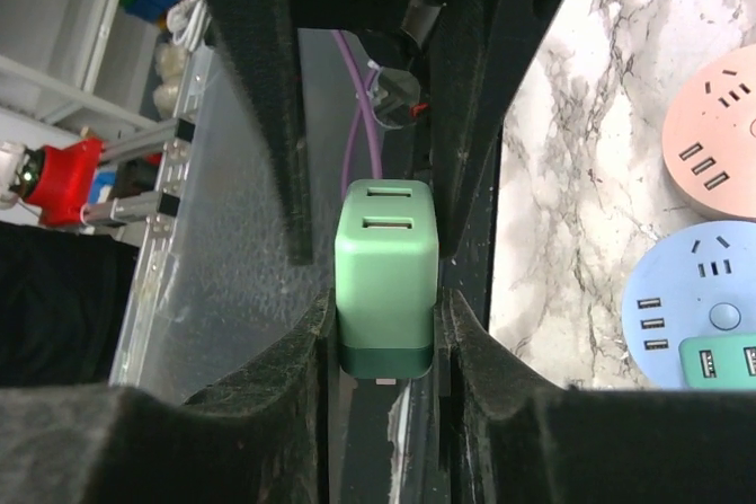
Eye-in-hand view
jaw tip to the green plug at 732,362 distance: 0.169 m
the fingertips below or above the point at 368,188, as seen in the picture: below
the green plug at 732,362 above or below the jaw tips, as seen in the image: below
